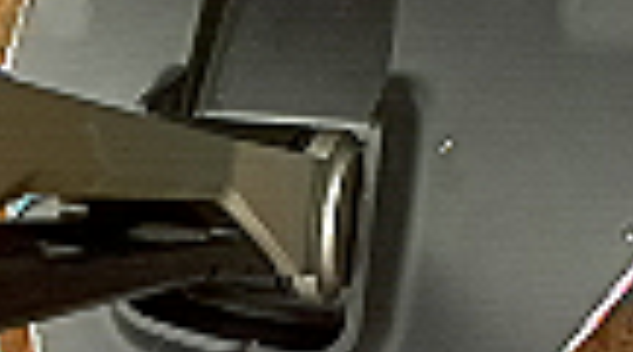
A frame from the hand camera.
Looking at this photo, is point (442, 2) farther from the camera than point (249, 190)? Yep.
Looking at this photo, is point (542, 137) farther from the camera than point (278, 243)? Yep.
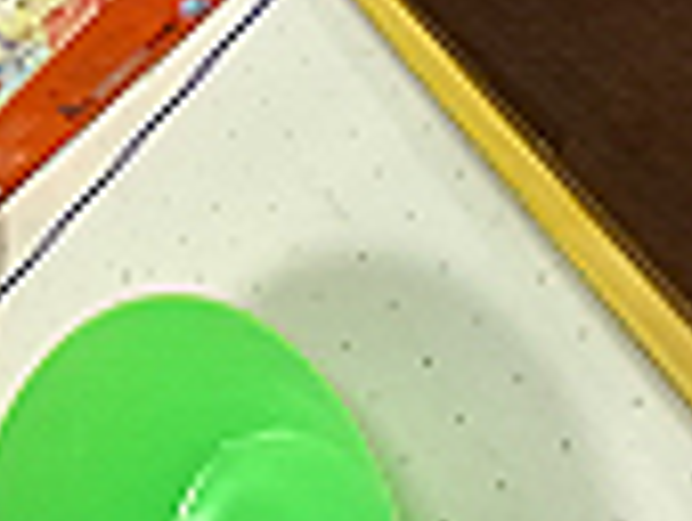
Looking at this photo, is point (150, 345) farther from the camera than point (28, 248)? Nope.
Looking at this photo, is point (69, 484) farther from the camera than point (256, 183)? Nope.
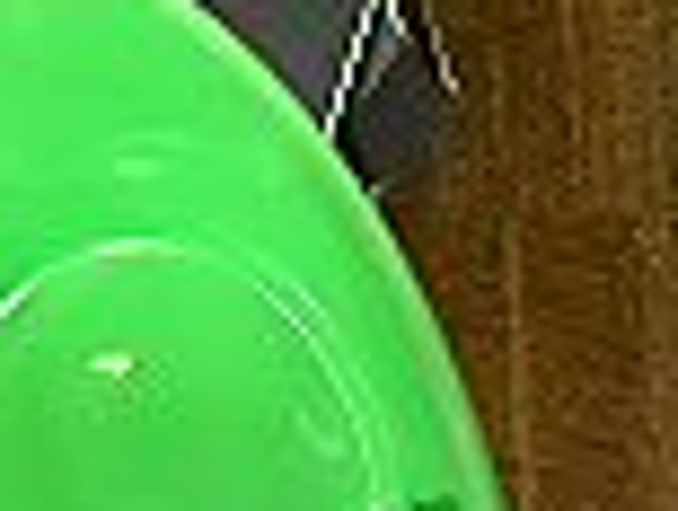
Looking at this photo, is point (497, 57) farther from the camera than point (215, 101)? Yep.
Looking at this photo, is point (268, 303) farther from the camera than point (603, 39)? Nope.
